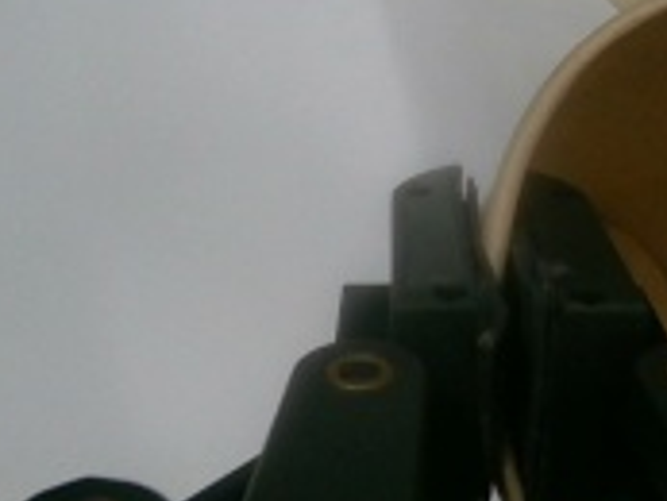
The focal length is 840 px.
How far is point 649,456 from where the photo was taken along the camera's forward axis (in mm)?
67

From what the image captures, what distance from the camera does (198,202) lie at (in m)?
0.253

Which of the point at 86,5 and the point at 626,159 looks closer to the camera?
the point at 626,159

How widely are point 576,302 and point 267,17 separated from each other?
0.209 meters

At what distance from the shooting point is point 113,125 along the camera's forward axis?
258mm

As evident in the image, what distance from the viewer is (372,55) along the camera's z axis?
10.34 inches

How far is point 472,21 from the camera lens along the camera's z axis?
26.5cm

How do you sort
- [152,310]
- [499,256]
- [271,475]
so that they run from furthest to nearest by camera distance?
[152,310], [499,256], [271,475]

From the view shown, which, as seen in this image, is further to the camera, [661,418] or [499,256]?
[499,256]

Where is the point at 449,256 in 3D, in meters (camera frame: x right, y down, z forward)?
(0.012, 0.001, 0.087)

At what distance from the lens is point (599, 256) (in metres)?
0.084

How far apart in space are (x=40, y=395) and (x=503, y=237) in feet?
0.609

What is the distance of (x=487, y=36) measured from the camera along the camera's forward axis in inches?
10.38

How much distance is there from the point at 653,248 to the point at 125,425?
14.9cm

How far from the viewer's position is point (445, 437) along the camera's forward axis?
0.078 meters

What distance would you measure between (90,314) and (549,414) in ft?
0.629

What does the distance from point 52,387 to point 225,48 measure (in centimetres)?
11.3

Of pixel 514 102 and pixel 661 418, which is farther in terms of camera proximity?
pixel 514 102

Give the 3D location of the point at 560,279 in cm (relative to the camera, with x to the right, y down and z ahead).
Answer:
(2.2, 0.3, 7.9)

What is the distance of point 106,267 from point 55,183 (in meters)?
0.030

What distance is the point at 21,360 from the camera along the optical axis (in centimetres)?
24.4

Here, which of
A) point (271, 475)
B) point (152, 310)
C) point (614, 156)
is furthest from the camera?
point (152, 310)

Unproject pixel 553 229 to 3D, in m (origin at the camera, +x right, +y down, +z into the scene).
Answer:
(0.024, -0.002, 0.091)
